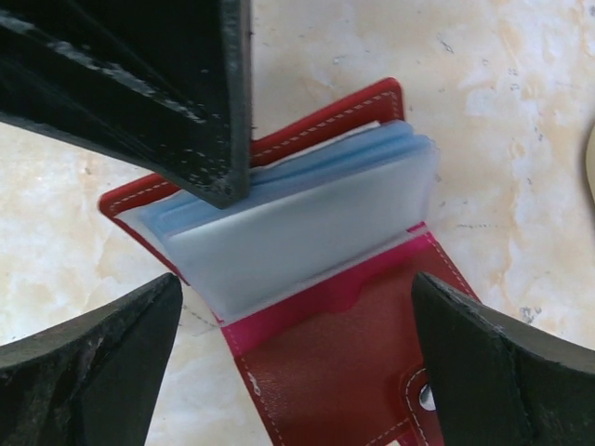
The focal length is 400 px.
The point at <357, 216> lies at roughly 14.0 centimetres from the camera.
The point at <21, 320> lies at roughly 17.4 centimetres from the camera.
The point at <0, 81> lies at roughly 8.1 centimetres from the camera.
The point at <490, 109> lies at roughly 19.1 centimetres from the camera.
The point at <271, 101> lies at roughly 17.9 centimetres from the camera.
The point at <167, 336> lies at roughly 13.2 centimetres from the camera.
